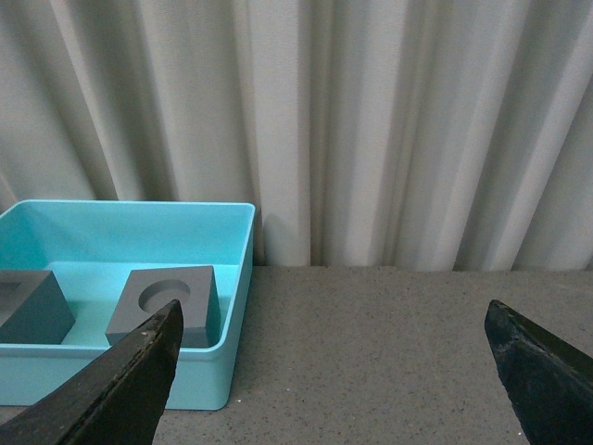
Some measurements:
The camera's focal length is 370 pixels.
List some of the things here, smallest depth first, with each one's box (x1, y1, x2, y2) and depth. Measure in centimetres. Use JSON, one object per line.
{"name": "dark gray block", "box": [0, 270, 75, 344], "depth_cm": 38.0}
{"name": "dark gray block", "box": [106, 266, 221, 348], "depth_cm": 38.3}
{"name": "turquoise storage bin", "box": [0, 200, 255, 410], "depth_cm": 53.8}

